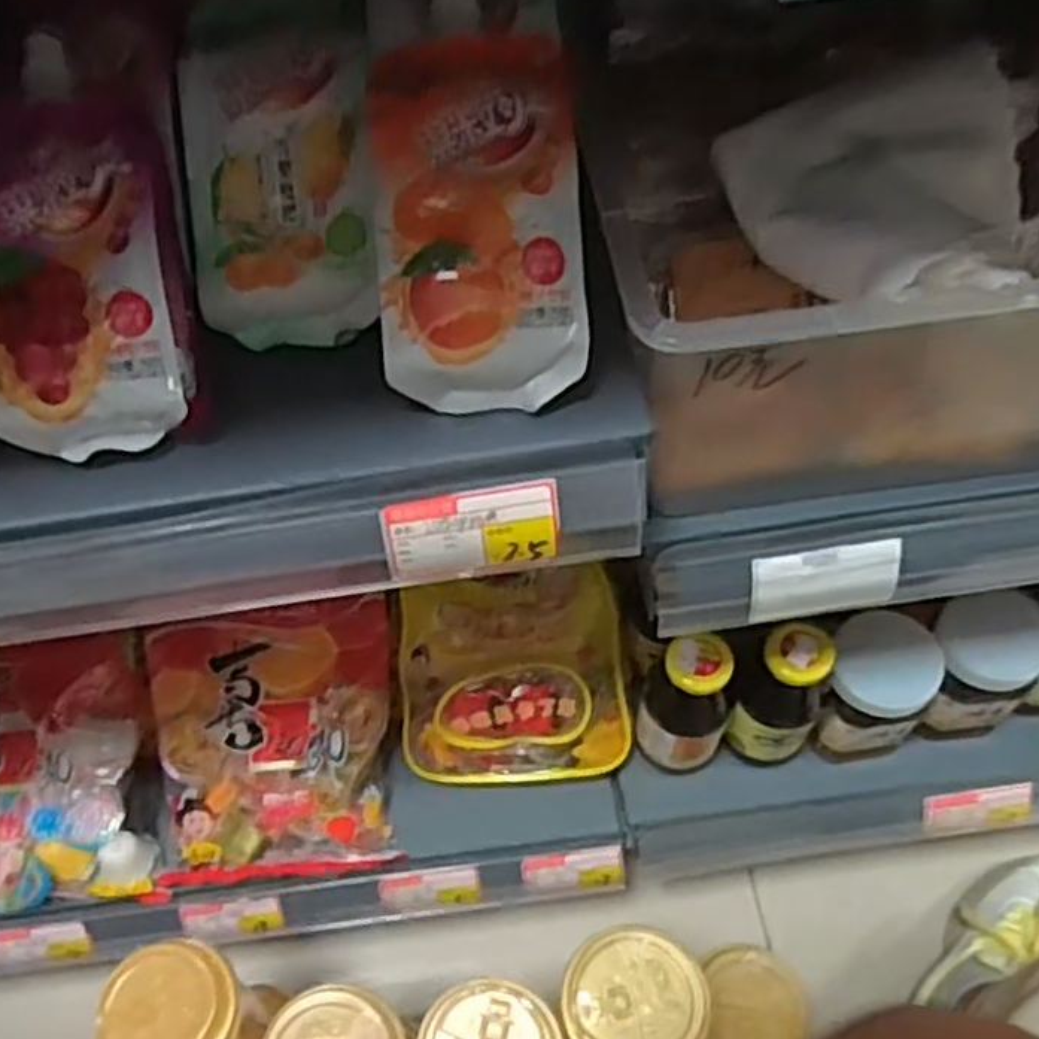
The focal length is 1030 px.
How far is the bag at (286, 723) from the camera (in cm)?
72.2
